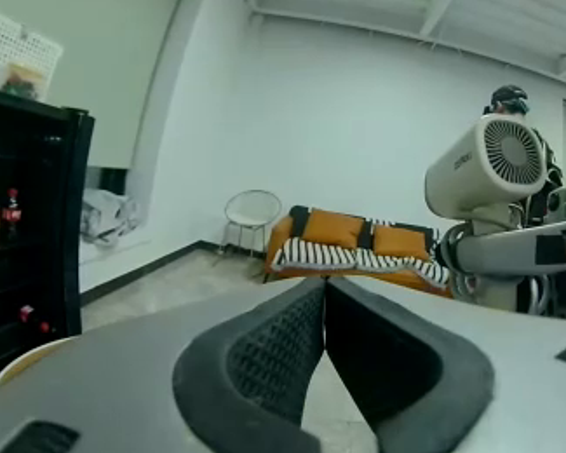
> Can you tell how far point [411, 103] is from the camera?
Looks like 238.4 centimetres.
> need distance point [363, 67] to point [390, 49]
They're about 41.0 centimetres apart.
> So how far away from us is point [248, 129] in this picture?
Its depth is about 266.6 centimetres.
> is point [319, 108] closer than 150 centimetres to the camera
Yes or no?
No
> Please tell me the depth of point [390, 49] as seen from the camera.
Its depth is about 228.5 centimetres.
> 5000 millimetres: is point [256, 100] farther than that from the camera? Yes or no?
No
